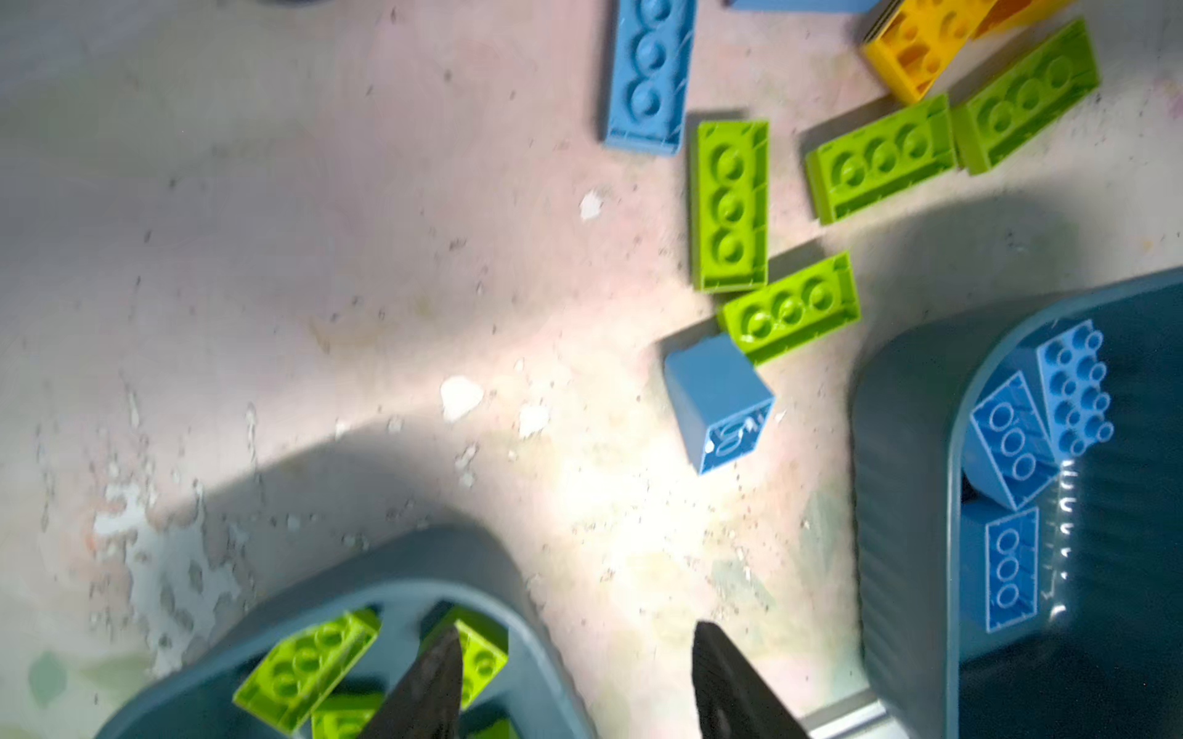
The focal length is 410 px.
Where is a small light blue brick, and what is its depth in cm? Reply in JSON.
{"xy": [1000, 534], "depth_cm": 22.0}
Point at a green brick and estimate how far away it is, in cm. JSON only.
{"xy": [1053, 78], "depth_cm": 18.5}
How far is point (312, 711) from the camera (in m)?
0.20
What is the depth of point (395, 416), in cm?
19.1
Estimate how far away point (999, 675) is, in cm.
25.9
